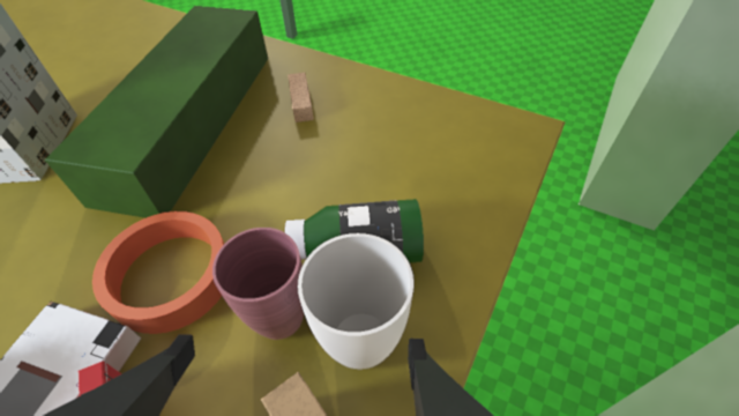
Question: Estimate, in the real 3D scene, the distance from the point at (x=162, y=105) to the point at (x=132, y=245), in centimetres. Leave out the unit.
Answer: 12.4

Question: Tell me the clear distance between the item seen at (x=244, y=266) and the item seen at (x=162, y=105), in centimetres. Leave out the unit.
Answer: 11.7

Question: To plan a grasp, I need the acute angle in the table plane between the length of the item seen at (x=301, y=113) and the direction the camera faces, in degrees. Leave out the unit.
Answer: 10

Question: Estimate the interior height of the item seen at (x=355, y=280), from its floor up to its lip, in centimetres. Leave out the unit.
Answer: 8.1

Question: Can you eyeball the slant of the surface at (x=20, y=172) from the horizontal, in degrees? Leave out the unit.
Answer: 90

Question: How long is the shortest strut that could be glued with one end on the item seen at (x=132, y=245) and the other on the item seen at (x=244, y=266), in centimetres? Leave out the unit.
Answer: 2.7

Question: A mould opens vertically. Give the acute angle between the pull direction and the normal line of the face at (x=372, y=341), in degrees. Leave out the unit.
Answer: 89

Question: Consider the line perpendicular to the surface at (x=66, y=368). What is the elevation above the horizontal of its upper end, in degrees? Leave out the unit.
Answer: 90

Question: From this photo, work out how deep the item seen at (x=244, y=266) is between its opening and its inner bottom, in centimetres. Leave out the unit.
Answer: 6.7

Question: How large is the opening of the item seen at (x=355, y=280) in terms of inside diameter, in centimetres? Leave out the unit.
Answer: 5.9

